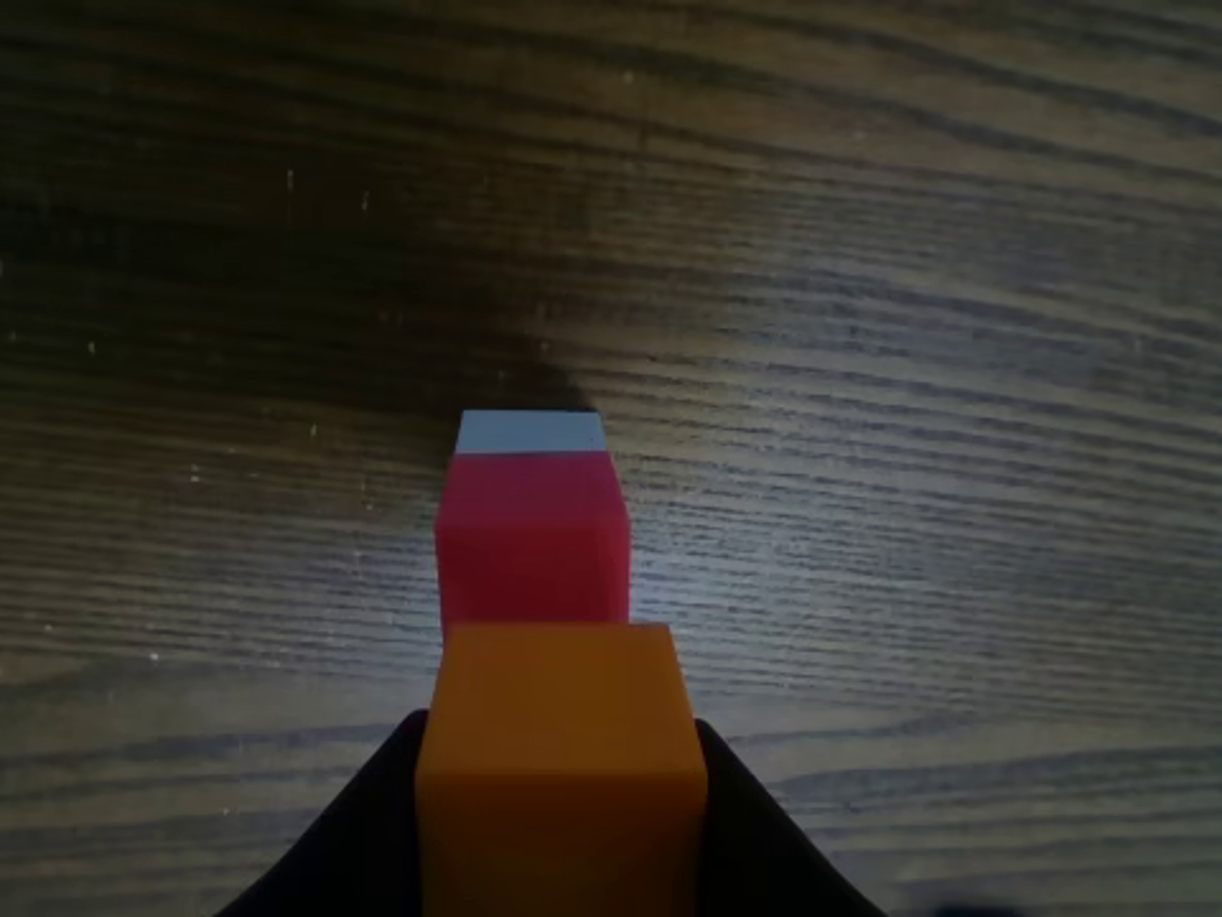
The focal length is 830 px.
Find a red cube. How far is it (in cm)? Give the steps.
Pixel: (533, 541)
Endpoints: (436, 524), (624, 510)
Apparent size = sqrt((624 - 436)^2 + (524 - 510)^2) = 189 px
Actual size ≈ 2.5 cm
Distance = focal length * actual size / apparent size = 830 * 2.5 / 189 = 11.0 cm
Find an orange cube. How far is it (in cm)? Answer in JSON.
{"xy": [563, 750], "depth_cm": 7.9}
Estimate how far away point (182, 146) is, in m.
0.139
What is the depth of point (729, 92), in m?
0.140
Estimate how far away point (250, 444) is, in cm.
15.6
